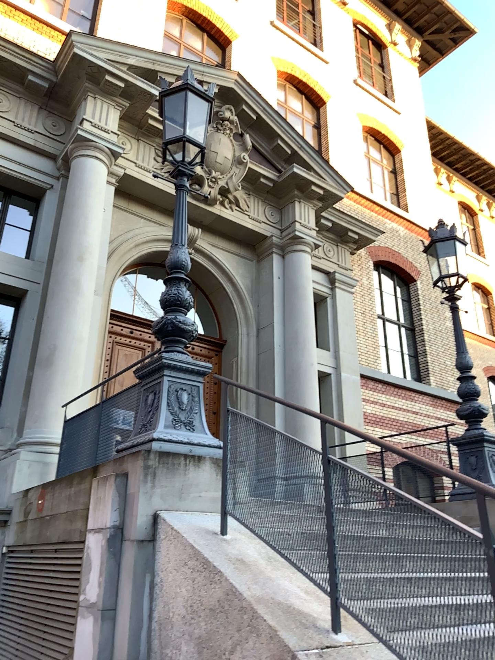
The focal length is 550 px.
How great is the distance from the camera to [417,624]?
6.80ft

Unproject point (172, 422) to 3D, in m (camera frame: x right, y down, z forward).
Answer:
(-0.54, 0.74, 4.05)

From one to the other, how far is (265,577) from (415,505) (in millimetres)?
1077

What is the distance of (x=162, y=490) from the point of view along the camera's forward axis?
3607 mm

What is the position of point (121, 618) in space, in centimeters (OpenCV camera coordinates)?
(-75, 178, 329)

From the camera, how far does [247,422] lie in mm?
3502

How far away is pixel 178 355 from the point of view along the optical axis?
14.3ft

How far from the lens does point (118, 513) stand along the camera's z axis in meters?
3.55

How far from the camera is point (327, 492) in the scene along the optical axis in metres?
2.72

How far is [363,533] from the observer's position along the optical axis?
244 cm

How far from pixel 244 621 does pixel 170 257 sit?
3030mm

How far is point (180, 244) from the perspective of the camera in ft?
15.9

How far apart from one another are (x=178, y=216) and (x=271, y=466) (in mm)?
2560

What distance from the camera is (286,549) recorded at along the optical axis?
2.95 metres

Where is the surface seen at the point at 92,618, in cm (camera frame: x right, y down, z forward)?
(-94, 180, 333)

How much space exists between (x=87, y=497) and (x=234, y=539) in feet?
3.77

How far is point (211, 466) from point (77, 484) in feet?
3.50
